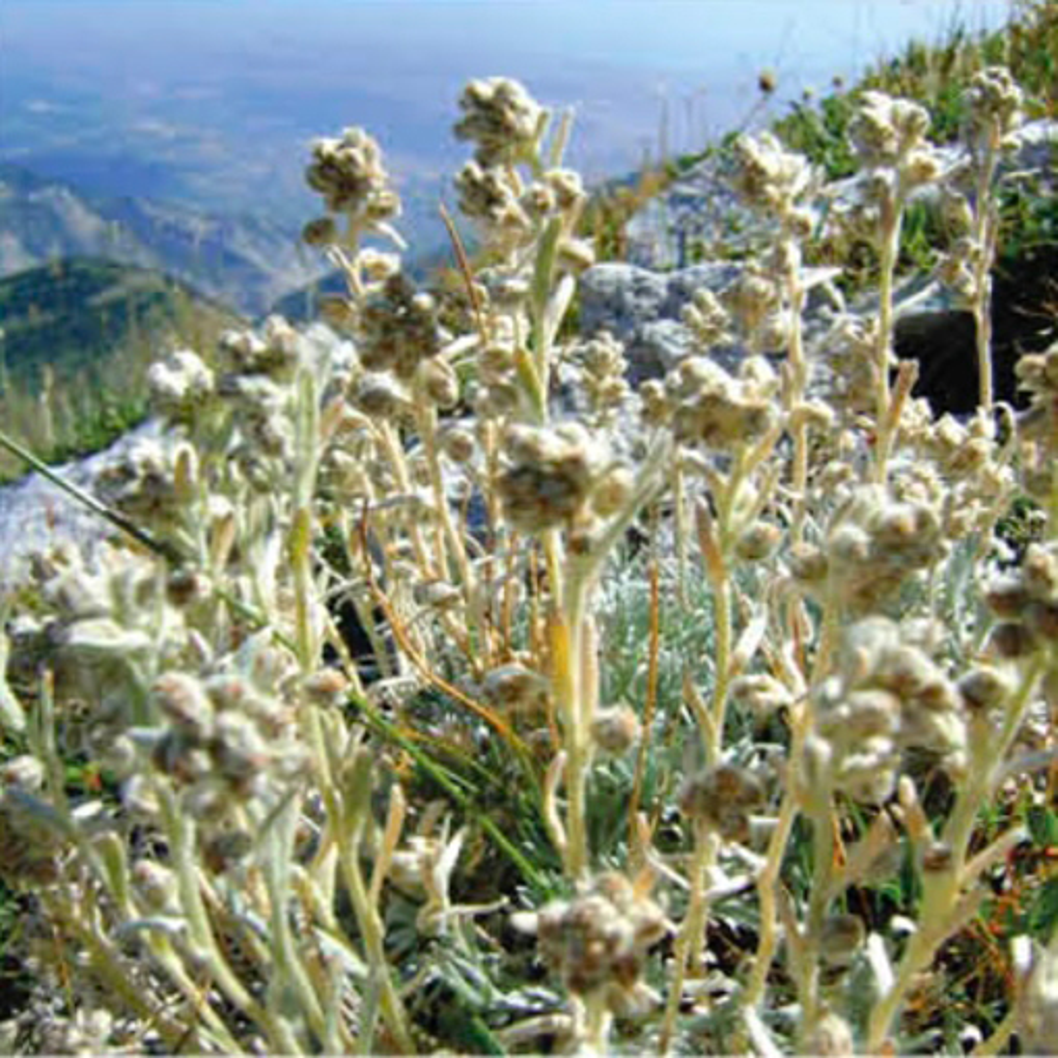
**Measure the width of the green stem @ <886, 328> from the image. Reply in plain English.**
The real-world width of the green stem @ <886, 328> is close to 0.3 cm.

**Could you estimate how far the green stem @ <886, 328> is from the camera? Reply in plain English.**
Relative to the camera, the green stem @ <886, 328> sits at a depth of 51.6 cm.

